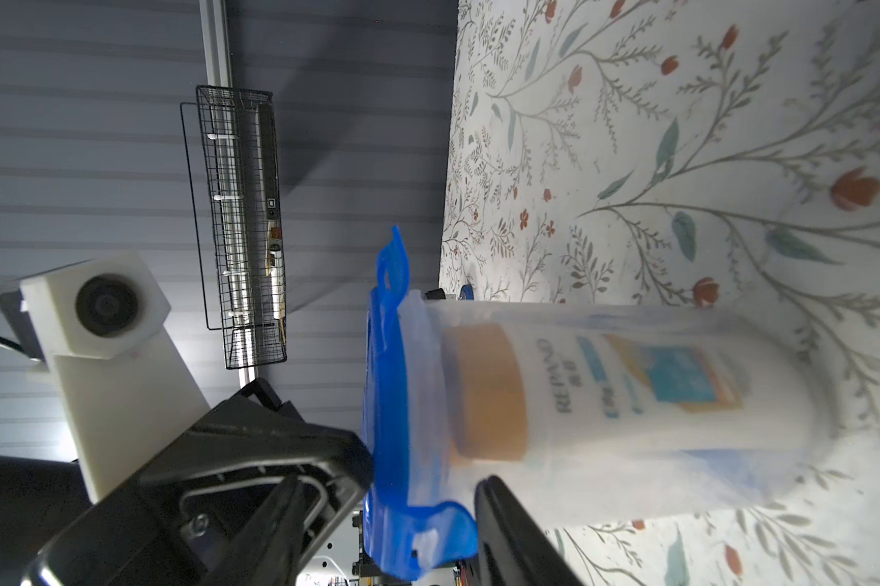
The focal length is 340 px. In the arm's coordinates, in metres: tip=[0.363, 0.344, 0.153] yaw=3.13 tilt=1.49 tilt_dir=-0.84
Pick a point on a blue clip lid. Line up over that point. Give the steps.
Blue clip lid: pixel (431, 530)
Spot straight below the gripper: (395, 494)
Error right in the image ≈ 0.004 m
Error up in the image ≈ -0.008 m
Image right, in the arm's axes = (cos(yaw), sin(yaw)) = (cos(3.13), sin(3.13)) = (-1.000, 0.012)
Image up, in the arm's axes = (-sin(yaw), cos(yaw)) = (-0.012, -1.000)
Move = error right * image right + error up * image up = 0.004 * (-1.000, 0.012) + (-0.008) * (-0.012, -1.000) = (-0.004, 0.008) m
Target = tip + move = (0.363, 0.344) + (-0.004, 0.008) = (0.359, 0.352) m
Length of the move = sqrt((-0.004)^2 + 0.008^2) = 0.009 m
Lined up already (within 0.02 m)? 0.009 < 0.02, so yes
